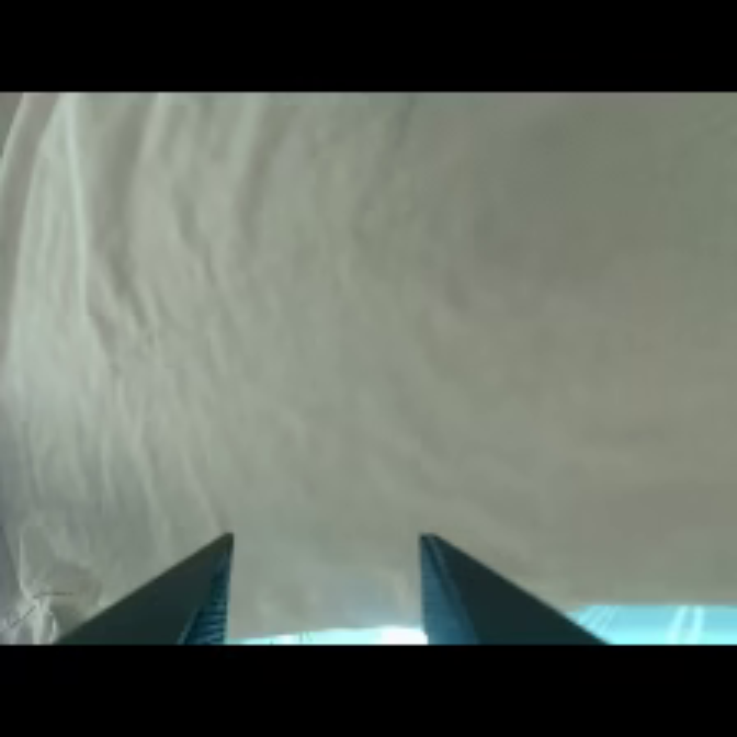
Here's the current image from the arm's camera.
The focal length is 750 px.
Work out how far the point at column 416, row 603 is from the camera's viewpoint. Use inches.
approx. 12.3 in

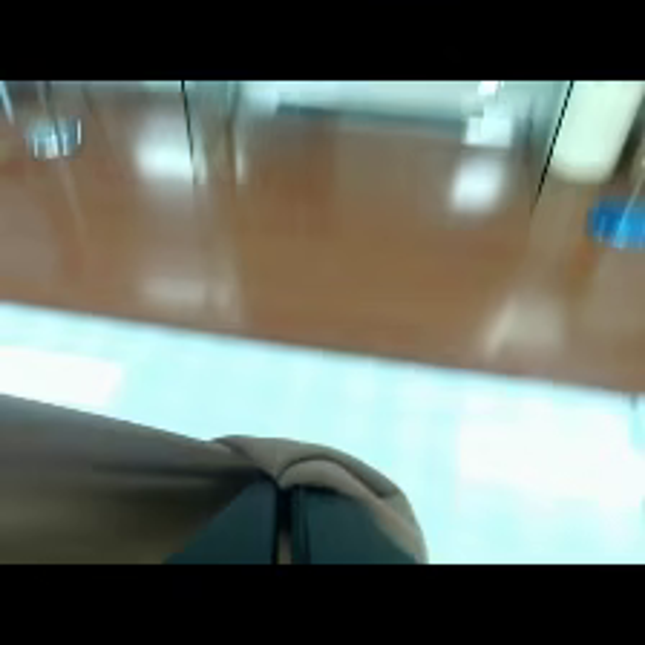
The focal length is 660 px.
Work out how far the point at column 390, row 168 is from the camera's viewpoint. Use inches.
approx. 48.3 in

